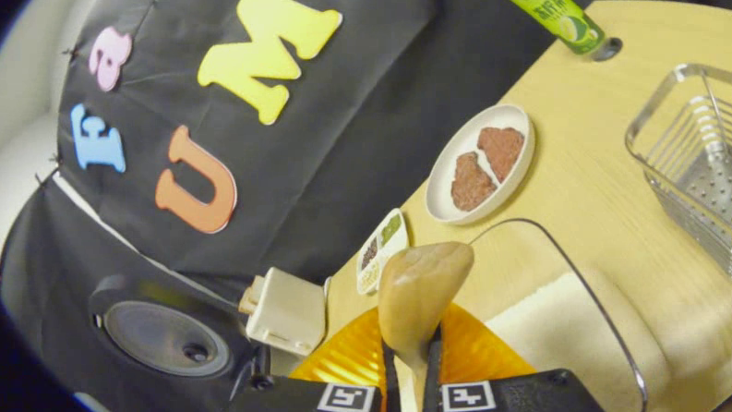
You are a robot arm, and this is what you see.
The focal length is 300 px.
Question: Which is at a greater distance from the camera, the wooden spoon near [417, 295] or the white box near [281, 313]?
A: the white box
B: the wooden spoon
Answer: A

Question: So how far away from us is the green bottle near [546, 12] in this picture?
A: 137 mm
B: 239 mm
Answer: B

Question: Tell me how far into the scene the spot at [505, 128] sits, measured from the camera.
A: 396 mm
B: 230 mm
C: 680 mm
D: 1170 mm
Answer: A

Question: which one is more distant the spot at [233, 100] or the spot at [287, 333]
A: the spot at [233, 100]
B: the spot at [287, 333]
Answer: A

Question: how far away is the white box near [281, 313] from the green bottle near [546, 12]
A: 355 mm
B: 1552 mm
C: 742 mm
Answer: C

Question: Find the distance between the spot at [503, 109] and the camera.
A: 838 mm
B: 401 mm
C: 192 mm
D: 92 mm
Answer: B

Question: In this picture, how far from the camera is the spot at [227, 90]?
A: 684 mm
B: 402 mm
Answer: A

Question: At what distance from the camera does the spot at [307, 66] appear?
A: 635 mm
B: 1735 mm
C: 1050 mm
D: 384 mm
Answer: A

